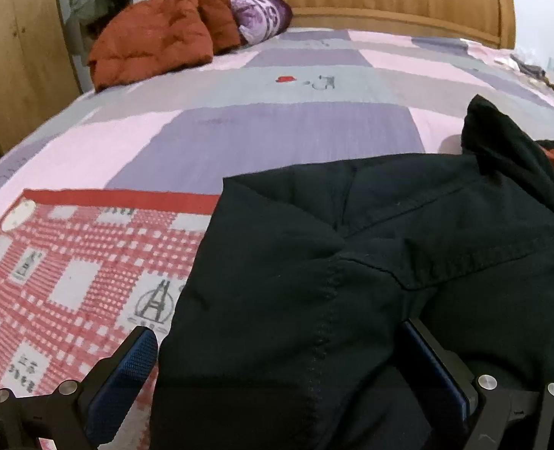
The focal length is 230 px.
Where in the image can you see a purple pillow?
(261, 16)

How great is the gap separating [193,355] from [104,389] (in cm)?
4.1

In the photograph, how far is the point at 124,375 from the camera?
63 millimetres

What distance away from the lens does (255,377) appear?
78 millimetres

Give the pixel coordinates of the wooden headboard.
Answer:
[391,6]

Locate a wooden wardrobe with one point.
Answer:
(14, 60)

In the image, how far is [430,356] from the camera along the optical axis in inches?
2.49

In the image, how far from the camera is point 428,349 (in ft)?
0.218

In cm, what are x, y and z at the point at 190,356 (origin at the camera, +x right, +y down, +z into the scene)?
(-3.6, 5.4, 8.6)

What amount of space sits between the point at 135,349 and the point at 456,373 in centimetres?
11.5

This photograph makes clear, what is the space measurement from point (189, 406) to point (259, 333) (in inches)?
1.69

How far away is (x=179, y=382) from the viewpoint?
80 millimetres

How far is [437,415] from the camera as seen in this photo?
0.049m

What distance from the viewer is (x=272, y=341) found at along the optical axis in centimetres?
8.6

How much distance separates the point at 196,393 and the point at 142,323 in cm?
6.3

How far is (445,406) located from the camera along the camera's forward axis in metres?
0.047

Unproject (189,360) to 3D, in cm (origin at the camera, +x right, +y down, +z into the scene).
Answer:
(-3.6, 5.5, 8.5)

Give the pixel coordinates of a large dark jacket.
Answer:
(372, 272)

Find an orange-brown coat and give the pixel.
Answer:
(151, 40)
